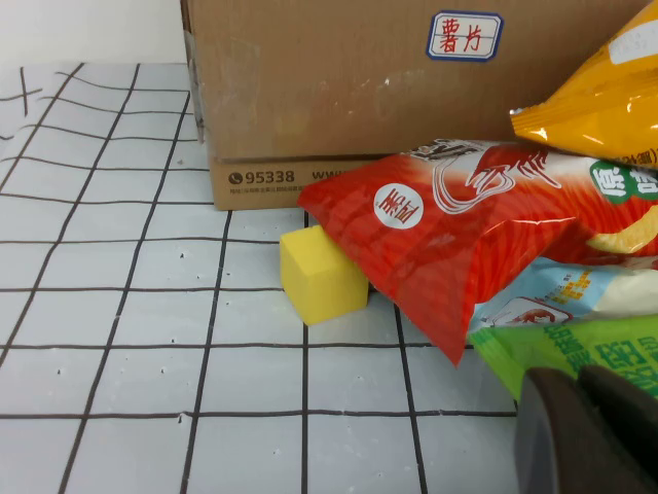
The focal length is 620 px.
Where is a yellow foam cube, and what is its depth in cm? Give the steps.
Location: (321, 272)
Edges: (306, 227), (336, 316)
Size in pixels = √((336 - 306)² + (316 - 227)²) = 94 px
Physical size ≈ 5.0 cm
Depth = focal length × physical size / size in pixels = 620 × 5.0 / 94 = 33.0 cm
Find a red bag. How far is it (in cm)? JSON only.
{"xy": [463, 227], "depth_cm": 24.5}
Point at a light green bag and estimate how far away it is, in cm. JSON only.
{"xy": [576, 351], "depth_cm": 26.3}
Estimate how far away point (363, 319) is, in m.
0.333
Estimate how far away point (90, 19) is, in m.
0.579
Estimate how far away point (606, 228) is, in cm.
24.7
